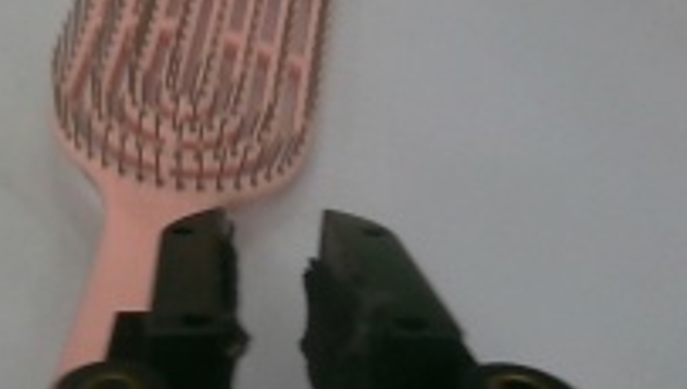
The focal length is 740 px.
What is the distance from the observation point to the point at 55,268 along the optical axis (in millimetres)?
174

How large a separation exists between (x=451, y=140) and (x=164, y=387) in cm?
16.4

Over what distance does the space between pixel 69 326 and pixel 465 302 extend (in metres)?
0.101

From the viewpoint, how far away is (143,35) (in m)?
0.206

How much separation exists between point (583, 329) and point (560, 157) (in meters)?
0.054

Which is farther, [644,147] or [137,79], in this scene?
[644,147]

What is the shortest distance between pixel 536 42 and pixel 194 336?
0.201 metres

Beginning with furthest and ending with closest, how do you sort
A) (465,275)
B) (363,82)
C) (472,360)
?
(363,82) → (465,275) → (472,360)

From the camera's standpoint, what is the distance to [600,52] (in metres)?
0.259

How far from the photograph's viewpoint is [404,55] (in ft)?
0.782

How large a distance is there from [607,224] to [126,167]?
0.135 meters

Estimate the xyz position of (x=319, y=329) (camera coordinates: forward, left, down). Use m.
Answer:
(0.106, 0.004, 0.020)

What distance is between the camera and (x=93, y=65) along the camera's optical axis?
7.80 inches

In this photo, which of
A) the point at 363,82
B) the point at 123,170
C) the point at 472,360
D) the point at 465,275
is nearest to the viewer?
the point at 472,360

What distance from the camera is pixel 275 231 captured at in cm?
19.5

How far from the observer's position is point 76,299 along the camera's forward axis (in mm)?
171

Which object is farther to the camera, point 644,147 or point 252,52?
point 644,147

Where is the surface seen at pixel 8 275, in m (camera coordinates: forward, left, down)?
(0.169, 0.082, 0.020)

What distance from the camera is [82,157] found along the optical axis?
0.183 m

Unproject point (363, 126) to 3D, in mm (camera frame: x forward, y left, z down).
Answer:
(220, -5, -19)

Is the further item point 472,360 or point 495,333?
point 495,333

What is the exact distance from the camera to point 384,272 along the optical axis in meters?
0.095
